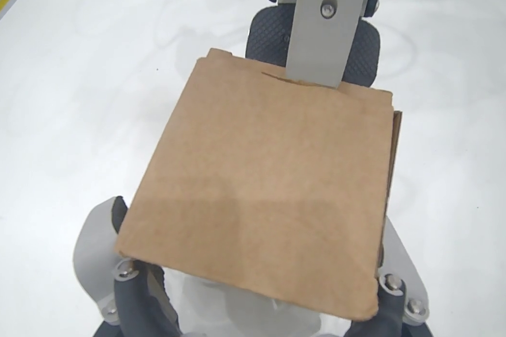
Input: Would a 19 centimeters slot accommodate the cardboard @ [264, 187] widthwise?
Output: Yes
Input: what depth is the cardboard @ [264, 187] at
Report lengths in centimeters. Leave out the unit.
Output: 7.5
